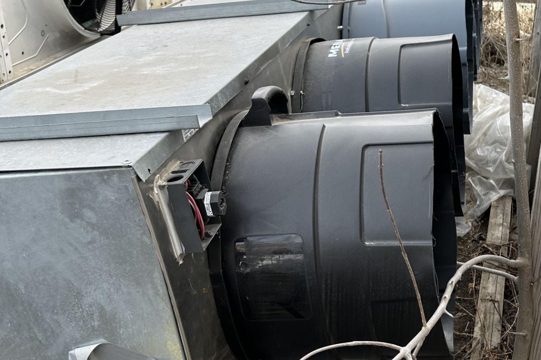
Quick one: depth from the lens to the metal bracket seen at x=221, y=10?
I'd estimate 121.7 inches.
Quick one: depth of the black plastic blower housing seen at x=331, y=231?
I'd estimate 84.8 inches.
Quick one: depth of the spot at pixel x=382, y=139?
I'd estimate 87.3 inches.
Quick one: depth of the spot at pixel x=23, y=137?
I'd estimate 83.8 inches.
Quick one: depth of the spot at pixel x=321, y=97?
I'd estimate 112.5 inches.
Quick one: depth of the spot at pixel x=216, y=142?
I'd estimate 91.8 inches.
